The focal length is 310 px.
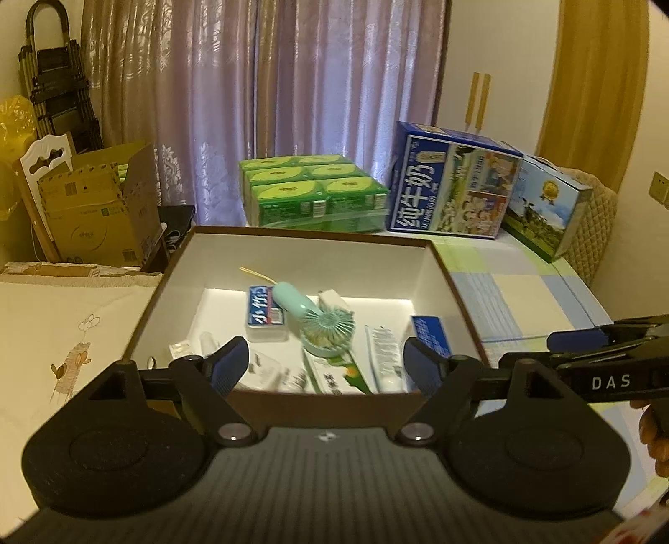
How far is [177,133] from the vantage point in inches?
54.89

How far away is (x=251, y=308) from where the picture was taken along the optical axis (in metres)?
0.414

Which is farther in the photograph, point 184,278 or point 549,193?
point 549,193

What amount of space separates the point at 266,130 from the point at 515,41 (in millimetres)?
1133

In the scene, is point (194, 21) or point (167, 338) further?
point (194, 21)

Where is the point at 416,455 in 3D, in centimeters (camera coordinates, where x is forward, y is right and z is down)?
(5.2, 1.8, 3.8)

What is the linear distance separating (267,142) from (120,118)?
880 millimetres

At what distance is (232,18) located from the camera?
1.069 m

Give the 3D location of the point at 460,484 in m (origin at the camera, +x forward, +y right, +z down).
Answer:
(0.043, 0.024, 0.040)

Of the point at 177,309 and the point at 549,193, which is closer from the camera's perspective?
the point at 177,309

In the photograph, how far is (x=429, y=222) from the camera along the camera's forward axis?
661 millimetres

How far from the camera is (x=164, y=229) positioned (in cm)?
123.9

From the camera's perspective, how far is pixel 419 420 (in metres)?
0.064

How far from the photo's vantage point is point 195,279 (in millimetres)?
425

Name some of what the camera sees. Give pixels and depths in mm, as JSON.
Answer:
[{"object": "cardboard box", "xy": [100, 209], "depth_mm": 839}, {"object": "purple curtain", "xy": [271, 105], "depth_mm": 1305}, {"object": "blue milk box", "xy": [454, 185], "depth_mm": 605}, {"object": "brown box", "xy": [443, 268], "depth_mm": 390}]

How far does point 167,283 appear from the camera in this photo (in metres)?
0.329

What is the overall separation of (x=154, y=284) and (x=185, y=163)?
3.032 feet

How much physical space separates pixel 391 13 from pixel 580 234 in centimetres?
123.6
